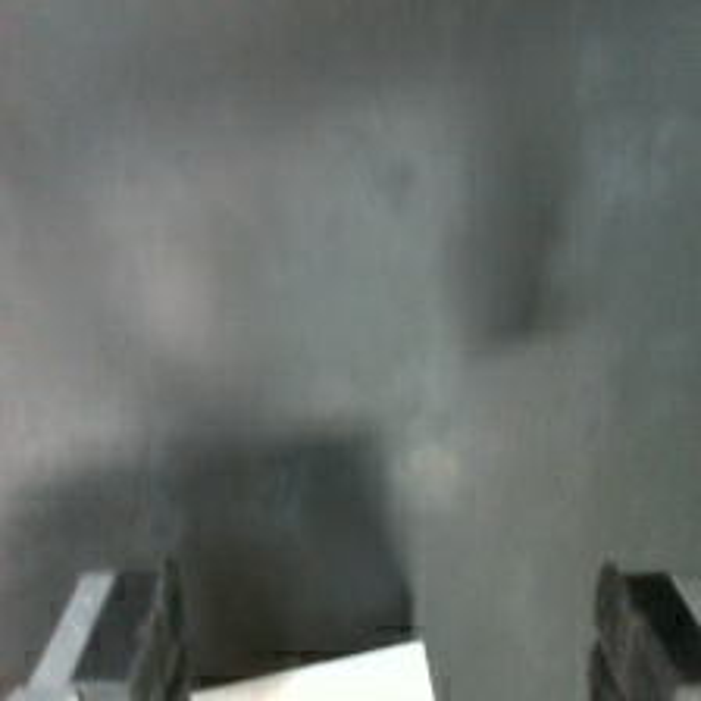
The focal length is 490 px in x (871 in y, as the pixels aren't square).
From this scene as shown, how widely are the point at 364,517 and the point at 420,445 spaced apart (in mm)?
15

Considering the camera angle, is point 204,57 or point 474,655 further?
point 474,655

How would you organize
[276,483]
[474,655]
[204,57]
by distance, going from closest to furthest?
[204,57] → [276,483] → [474,655]

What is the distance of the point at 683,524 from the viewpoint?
12.2 cm

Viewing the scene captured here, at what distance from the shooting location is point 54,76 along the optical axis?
7.5 cm

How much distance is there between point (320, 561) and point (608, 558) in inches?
2.77

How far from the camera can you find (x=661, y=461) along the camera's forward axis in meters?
0.115

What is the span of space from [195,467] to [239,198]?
33 mm

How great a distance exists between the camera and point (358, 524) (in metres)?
0.107

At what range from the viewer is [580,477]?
112mm

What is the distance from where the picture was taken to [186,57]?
3.04 inches

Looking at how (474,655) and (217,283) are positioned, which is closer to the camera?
(217,283)

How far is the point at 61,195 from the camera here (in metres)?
0.080

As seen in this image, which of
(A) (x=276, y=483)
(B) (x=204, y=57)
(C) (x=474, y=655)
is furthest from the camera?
(C) (x=474, y=655)

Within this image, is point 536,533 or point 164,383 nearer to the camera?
point 164,383

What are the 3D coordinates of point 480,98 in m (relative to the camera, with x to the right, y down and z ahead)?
(0.022, -0.024, 0.085)

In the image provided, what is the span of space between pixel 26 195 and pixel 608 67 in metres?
0.098

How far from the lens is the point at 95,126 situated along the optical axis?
0.256 feet

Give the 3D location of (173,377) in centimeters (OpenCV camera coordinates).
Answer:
(-3.4, 0.3, 9.1)

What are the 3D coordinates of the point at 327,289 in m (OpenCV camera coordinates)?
(-0.005, -0.006, 0.091)

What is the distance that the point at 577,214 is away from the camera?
0.309ft

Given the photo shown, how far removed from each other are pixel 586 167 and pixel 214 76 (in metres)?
0.067
